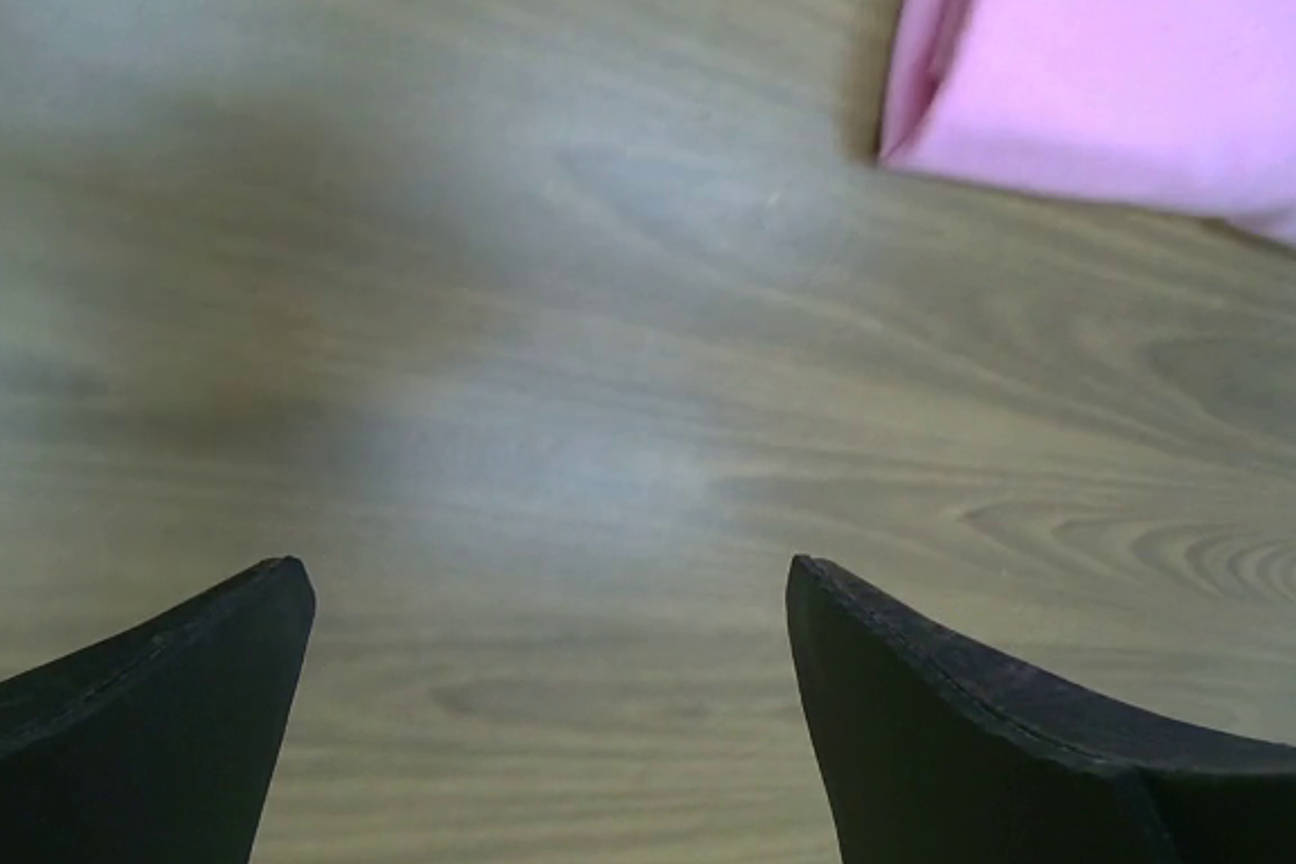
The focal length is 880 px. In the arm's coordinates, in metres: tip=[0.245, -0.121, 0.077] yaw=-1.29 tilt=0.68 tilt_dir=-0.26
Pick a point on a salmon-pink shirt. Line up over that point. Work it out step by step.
Salmon-pink shirt: at (1117, 64)
Going straight down, the gripper lands at: (447, 468)
Gap right in the image: about 0.168 m
Gap up in the image: about 0.093 m
Image right, in the arm's axes = (cos(yaw), sin(yaw)) = (cos(-1.29), sin(-1.29)) = (0.277, -0.961)
Image up, in the arm's axes = (-sin(yaw), cos(yaw)) = (0.961, 0.277)
Move = gap right * image right + gap up * image up = 0.168 * (0.277, -0.961) + 0.093 * (0.961, 0.277) = (0.136, -0.136) m
New position = tip + move = (0.245, -0.121) + (0.136, -0.136) = (0.381, -0.257) m
Distance to move = sqrt(0.136^2 + (-0.136)^2) = 0.192 m
Lined up already (within 0.02 m)? 0.192 >= 0.02, so no
